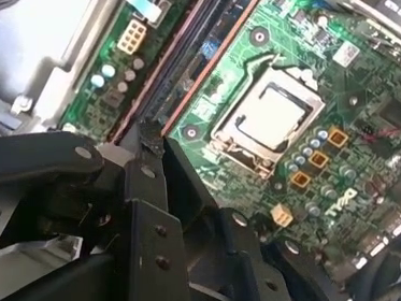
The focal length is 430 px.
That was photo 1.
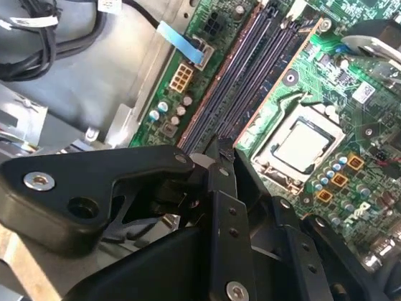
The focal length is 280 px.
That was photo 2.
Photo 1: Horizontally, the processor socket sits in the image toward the right.
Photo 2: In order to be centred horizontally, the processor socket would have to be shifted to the left.
